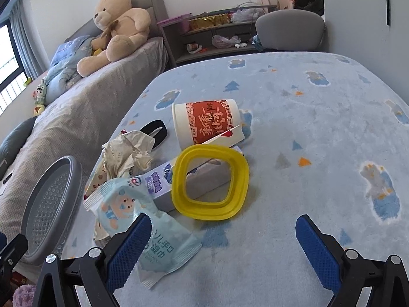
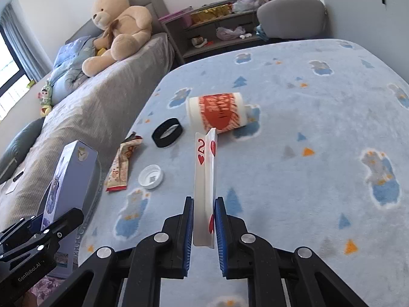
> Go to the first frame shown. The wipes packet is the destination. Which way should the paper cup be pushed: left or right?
left
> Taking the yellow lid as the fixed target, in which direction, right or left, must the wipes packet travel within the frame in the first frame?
right
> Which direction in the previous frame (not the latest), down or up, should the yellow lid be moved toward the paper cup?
up
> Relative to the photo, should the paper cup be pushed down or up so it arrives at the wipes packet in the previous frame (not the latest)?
down
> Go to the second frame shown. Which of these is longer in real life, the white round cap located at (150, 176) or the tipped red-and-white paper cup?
tipped red-and-white paper cup
